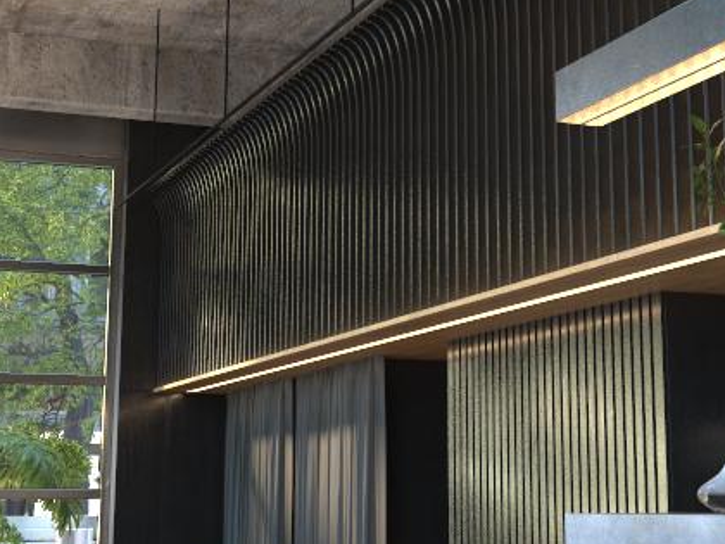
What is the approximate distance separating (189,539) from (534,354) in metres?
5.14

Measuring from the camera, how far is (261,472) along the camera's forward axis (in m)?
10.4

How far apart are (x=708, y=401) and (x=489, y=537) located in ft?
5.47

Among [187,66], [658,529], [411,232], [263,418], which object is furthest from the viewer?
[187,66]

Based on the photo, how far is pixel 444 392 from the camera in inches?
348

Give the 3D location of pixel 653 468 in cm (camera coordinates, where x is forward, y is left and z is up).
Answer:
(590, -112, -75)

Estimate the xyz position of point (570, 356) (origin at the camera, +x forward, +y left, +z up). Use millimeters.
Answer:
(6563, -893, -360)

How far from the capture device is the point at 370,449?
8.57 meters

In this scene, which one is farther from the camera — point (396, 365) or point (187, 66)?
point (187, 66)

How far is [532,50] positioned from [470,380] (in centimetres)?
211

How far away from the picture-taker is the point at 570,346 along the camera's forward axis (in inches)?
259

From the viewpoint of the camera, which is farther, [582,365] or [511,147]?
[582,365]

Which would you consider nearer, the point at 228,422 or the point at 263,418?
the point at 263,418

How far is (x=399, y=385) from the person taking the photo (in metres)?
8.74

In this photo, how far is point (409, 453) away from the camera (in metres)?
8.71

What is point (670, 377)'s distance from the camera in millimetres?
5872

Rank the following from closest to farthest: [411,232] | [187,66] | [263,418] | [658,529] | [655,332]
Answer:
1. [658,529]
2. [655,332]
3. [411,232]
4. [263,418]
5. [187,66]

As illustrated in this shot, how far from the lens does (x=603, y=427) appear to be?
20.6 ft

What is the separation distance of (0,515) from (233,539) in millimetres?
1668

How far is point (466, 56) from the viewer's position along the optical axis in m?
6.50

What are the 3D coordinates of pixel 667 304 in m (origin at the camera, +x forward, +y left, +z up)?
(5.91, -1.18, -0.13)

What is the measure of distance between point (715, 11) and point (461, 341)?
4107mm

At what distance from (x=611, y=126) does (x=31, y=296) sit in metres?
6.95
